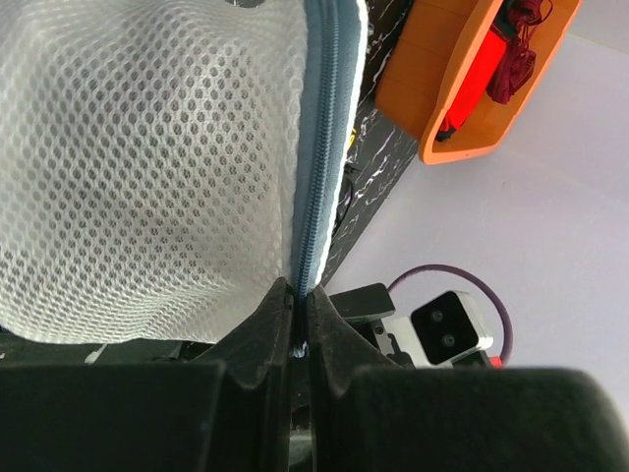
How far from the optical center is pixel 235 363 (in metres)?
0.08

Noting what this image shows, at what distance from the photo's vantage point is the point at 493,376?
0.03 m

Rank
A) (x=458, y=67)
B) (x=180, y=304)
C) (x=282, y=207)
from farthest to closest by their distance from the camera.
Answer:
(x=458, y=67) → (x=180, y=304) → (x=282, y=207)

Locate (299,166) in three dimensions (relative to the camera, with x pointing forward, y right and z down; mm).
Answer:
(127, -5, -21)

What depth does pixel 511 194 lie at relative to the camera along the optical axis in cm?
78.2

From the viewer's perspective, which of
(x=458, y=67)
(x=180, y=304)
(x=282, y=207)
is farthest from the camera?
(x=458, y=67)

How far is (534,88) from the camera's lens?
0.80 metres

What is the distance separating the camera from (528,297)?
0.74 m

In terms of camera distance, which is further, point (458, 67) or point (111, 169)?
point (458, 67)

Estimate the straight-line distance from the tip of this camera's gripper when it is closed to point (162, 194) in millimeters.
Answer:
63

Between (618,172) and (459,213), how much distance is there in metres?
0.27

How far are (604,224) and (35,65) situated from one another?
82.5 centimetres

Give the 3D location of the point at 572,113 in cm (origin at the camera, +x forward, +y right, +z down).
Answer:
(77.1, 46.5, -22.1)

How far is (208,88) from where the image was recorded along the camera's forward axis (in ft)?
0.48

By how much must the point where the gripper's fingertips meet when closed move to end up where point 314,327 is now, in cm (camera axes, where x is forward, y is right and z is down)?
(-5.0, 0.5, 0.2)

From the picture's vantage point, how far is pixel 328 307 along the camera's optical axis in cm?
11.5

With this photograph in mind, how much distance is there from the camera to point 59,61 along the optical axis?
150 millimetres

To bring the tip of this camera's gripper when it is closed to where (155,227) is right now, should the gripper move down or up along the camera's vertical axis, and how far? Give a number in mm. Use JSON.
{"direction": "up", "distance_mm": 22}

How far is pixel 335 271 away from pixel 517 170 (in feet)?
1.27

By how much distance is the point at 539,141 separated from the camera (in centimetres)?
78.2

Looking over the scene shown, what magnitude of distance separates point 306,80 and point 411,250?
2.400 feet

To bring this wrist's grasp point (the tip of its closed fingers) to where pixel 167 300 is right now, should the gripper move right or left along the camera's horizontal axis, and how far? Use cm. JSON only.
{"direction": "left", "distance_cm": 5.5}

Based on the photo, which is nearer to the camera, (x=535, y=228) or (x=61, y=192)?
(x=61, y=192)

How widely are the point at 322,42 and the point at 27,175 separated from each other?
0.383 ft

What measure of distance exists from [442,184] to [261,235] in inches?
28.65

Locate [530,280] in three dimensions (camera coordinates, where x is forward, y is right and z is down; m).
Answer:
(0.746, 0.377, 0.078)

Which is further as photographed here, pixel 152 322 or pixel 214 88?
pixel 152 322
